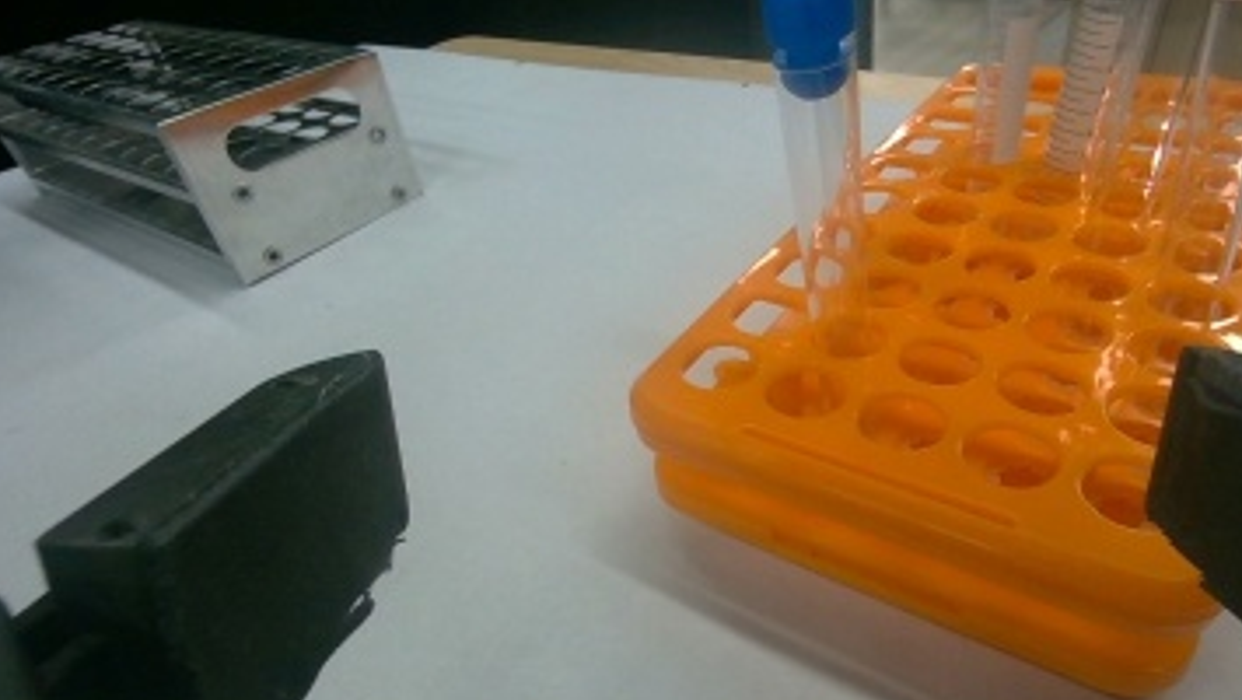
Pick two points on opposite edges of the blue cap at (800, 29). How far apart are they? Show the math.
True size ≈ 1.5 cm
Opposite edges: (767, 29), (851, 29)
Apparent size = 851 − 767 = 84 px
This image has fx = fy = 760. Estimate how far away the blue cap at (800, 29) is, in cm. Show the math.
Depth = focal length × true size ÷ apparent size = 760 × 1.5 ÷ 84 = 13.6 cm
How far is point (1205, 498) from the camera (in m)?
0.078
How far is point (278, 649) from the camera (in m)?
0.064
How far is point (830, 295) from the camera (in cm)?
18.3
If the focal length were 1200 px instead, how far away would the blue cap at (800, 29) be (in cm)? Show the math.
Depth = focal length × true size ÷ apparent size = 1200 × 1.5 ÷ 84 = 21.4 cm
